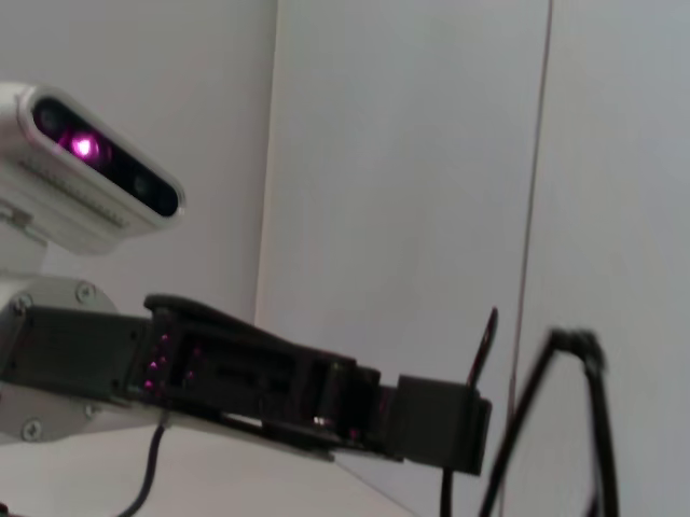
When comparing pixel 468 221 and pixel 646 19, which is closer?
pixel 646 19

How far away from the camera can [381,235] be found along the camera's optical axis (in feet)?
1.875

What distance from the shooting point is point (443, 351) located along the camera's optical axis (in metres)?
0.514

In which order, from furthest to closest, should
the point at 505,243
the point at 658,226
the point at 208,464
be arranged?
the point at 208,464 > the point at 505,243 > the point at 658,226

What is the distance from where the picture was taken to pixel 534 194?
1.450 feet

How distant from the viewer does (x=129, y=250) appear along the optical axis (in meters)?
0.663

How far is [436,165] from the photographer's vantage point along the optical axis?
0.516 meters

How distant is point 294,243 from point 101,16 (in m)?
0.281

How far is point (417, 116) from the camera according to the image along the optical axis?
533 mm

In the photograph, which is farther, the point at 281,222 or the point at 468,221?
the point at 281,222

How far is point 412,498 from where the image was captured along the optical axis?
0.553m

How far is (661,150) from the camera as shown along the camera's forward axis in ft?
1.226

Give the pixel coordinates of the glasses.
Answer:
(602, 423)

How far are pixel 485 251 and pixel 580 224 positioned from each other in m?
0.079

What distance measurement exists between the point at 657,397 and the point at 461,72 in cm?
26.5

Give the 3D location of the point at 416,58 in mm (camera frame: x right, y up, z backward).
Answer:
(52, 164, -531)

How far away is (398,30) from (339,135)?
4.53 inches

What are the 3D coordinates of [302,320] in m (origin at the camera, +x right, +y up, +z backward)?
(-0.052, -0.063, -0.676)
